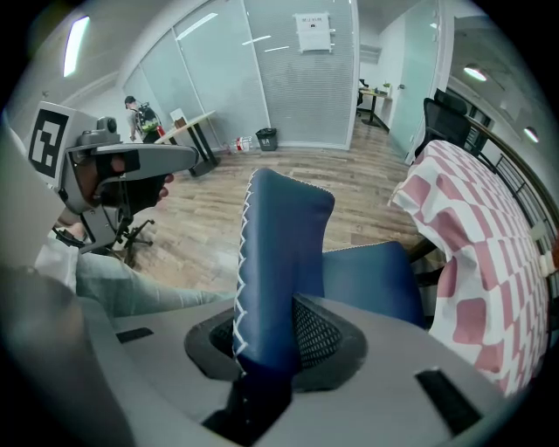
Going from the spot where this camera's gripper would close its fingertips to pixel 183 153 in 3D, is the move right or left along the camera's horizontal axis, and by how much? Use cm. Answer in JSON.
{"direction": "left", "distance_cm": 9.3}

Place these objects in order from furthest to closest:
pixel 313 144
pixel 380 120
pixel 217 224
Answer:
pixel 380 120
pixel 313 144
pixel 217 224

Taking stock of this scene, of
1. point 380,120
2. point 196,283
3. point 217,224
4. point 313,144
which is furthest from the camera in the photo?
point 380,120

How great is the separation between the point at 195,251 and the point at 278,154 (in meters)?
1.622

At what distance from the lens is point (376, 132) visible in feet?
6.505

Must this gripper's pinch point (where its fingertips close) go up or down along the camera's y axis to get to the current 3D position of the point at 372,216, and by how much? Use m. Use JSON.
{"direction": "up", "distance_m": 0.142}

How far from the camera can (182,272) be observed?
3.144 feet

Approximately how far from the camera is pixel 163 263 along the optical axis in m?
1.034

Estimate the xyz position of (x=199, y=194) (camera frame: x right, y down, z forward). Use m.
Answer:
(-1.037, -0.433, 1.539)

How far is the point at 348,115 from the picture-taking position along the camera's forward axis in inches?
48.32

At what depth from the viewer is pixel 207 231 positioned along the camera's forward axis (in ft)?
3.819

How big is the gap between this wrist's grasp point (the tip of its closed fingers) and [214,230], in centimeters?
121.8

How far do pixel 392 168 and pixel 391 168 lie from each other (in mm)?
37

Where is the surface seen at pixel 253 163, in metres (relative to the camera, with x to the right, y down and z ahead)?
(-0.358, -0.885, 1.710)

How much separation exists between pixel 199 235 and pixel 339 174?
5.187 feet

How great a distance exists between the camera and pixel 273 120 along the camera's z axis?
5.073 ft

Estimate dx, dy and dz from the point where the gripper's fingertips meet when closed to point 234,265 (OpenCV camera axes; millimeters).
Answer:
(-331, 235, 838)

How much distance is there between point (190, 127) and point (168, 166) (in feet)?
8.199

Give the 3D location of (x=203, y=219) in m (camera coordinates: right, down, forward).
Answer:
(-0.786, -0.083, 1.265)

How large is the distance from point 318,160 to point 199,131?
1.686 meters

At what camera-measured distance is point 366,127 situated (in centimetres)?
211.0

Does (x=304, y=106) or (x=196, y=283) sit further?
(x=304, y=106)

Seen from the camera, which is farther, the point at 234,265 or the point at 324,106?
the point at 324,106

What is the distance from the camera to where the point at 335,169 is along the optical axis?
137.7cm

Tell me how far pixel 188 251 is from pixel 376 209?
5.727 feet

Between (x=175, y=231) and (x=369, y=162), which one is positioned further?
(x=369, y=162)

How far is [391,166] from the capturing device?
1331 mm
